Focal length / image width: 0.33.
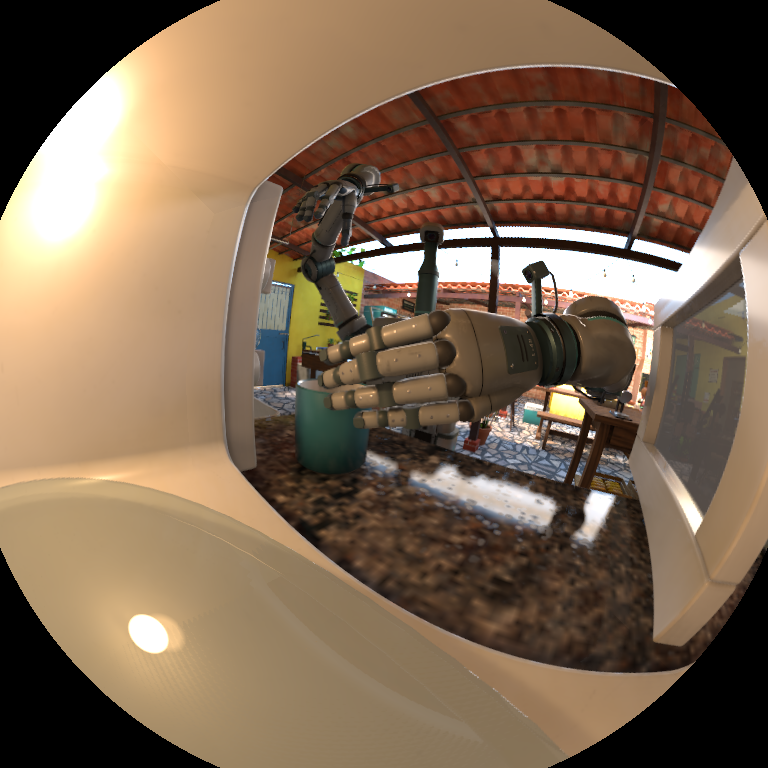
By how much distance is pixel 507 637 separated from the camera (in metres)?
0.071

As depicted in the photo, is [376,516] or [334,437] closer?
[376,516]

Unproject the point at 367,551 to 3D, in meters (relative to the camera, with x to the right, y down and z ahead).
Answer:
(-0.011, 0.112, 0.143)

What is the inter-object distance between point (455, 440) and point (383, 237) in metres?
3.091

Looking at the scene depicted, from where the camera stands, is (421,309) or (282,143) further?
(421,309)

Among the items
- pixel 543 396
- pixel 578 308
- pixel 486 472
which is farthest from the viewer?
pixel 543 396

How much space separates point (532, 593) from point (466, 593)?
45mm

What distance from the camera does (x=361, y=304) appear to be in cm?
608.1

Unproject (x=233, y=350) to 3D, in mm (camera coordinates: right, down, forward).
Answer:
(-114, -25, 167)

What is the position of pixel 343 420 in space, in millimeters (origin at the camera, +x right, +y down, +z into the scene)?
(-37, 33, 225)

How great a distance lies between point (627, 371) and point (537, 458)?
2912 millimetres

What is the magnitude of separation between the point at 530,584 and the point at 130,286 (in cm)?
31.0

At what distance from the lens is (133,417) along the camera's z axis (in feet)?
0.332

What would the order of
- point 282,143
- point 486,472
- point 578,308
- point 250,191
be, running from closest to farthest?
point 282,143 → point 250,191 → point 578,308 → point 486,472

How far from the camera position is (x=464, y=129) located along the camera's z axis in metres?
1.068

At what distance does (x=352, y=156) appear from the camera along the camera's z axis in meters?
1.551

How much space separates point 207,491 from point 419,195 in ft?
9.261

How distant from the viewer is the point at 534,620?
7.8 cm

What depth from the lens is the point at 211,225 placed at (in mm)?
118

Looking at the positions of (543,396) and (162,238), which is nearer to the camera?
(162,238)

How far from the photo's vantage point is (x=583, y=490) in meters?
0.218

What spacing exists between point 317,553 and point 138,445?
13.6 centimetres

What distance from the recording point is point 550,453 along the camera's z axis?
8.589ft
